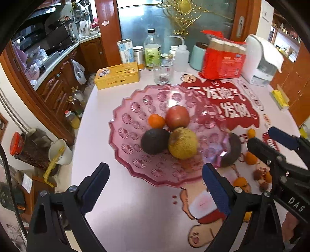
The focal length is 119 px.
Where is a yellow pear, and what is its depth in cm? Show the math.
Location: (183, 143)
Edges: (168, 140), (199, 147)
Size in pixels = √((199 - 168)² + (147 - 140)²) = 32 px
True size ≈ 6.8 cm
Depth = focal length · true size / size in pixels = 119 · 6.8 / 32 = 25.3 cm
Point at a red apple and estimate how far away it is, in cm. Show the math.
Location: (177, 117)
Edges: (165, 120), (189, 114)
Size in pixels = √((189 - 165)² + (120 - 114)²) = 25 px
True size ≈ 6.3 cm
Depth = focal length · true size / size in pixels = 119 · 6.3 / 25 = 30.0 cm
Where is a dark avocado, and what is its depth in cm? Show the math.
Location: (154, 140)
Edges: (141, 138), (168, 143)
Size in pixels = √((168 - 141)² + (143 - 138)²) = 27 px
True size ≈ 6.0 cm
Depth = focal length · true size / size in pixels = 119 · 6.0 / 27 = 26.4 cm
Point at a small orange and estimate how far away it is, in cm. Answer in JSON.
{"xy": [156, 120], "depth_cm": 29.6}
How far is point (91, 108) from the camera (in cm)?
38.5
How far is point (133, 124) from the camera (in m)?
0.31
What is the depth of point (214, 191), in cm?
7.8
